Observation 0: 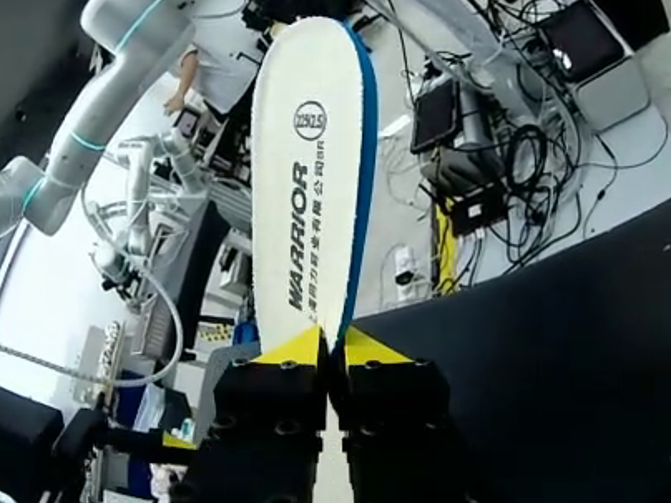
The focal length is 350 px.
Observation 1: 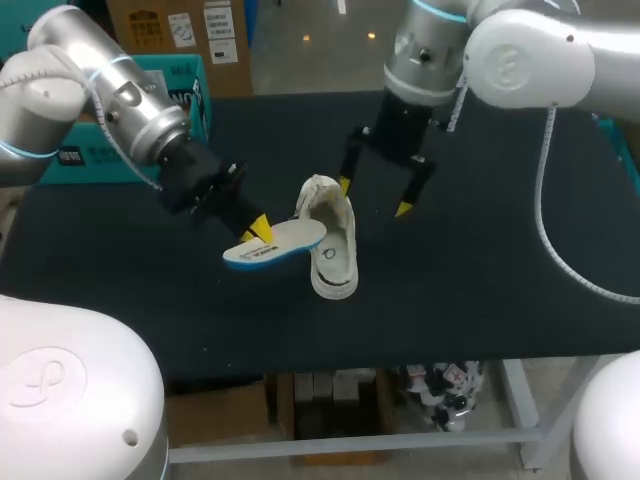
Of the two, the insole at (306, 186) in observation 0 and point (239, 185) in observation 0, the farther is point (239, 185) in observation 0.
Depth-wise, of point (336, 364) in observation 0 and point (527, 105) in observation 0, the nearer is point (336, 364) in observation 0.
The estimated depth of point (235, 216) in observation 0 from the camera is 196 centimeters.
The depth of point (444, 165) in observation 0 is 104 centimeters.
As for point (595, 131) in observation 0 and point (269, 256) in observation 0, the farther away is point (595, 131) in observation 0.
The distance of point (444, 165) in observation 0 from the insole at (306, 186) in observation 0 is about 103 centimeters.
